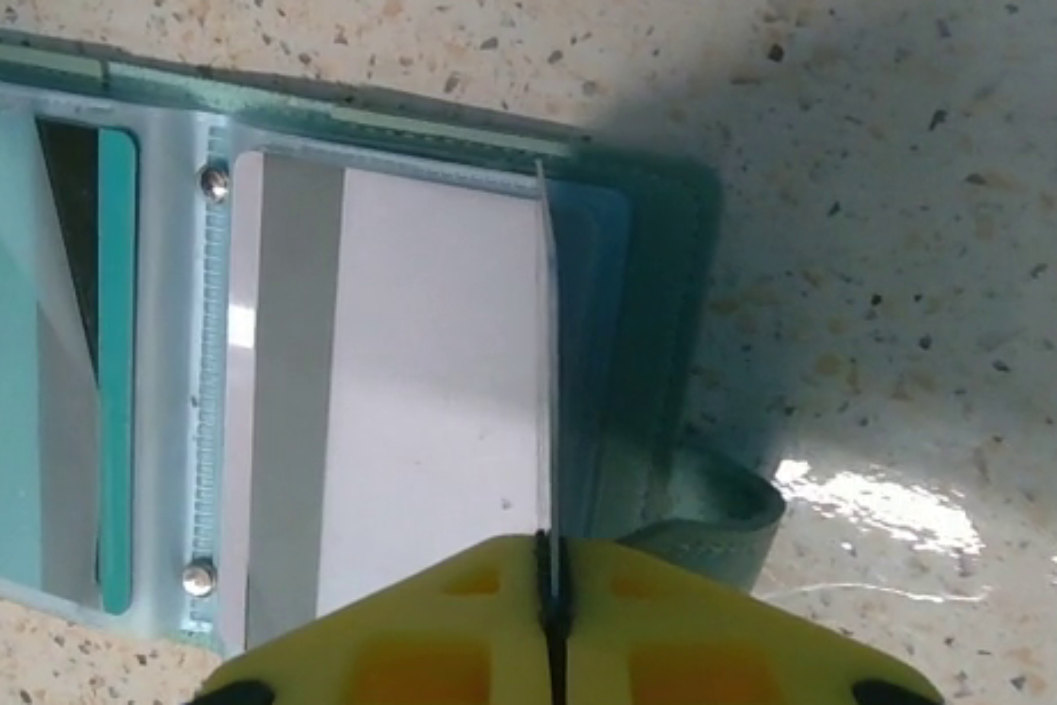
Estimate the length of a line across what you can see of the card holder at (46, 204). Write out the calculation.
Actual size ~ 9.5 cm
Edge pixels: (199, 641), (286, 93)
Apparent size = sqrt((286 - 199)**2 + (641 - 93)**2) = 555 px
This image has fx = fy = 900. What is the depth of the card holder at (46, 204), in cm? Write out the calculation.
Distance = focal length * actual size / apparent size = 900 * 9.5 / 555 = 15.4 cm
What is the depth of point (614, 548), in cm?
8.6
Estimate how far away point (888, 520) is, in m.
0.125
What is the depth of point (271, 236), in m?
0.133
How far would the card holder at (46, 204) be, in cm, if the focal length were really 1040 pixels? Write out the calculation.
Distance = focal length * actual size / apparent size = 1040 * 9.5 / 555 = 17.8 cm
